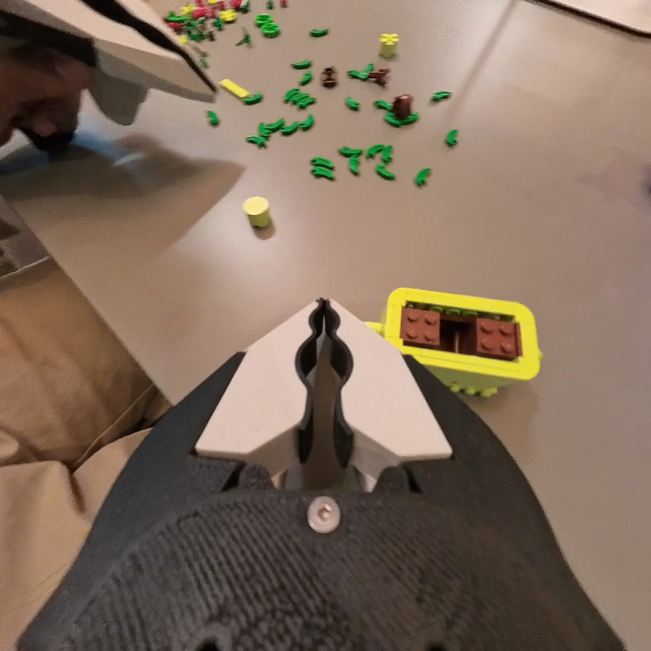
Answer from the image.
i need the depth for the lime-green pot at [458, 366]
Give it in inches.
Approximately 4.6 in.
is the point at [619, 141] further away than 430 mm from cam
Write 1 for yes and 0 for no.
0
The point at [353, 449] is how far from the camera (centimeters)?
Approximately 7.2 cm.
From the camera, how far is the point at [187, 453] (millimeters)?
Approximately 64 mm.
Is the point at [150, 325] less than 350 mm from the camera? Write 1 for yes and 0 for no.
1
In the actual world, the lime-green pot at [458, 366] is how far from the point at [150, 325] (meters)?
Approximately 0.172 m.
